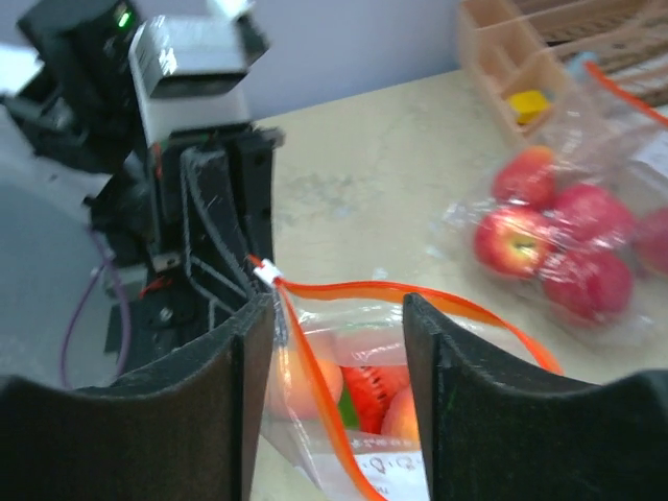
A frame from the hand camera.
(1) From the wrist camera view, how far is the peach at 525,183 from the fingertips (inches)?
Solution: 13.6
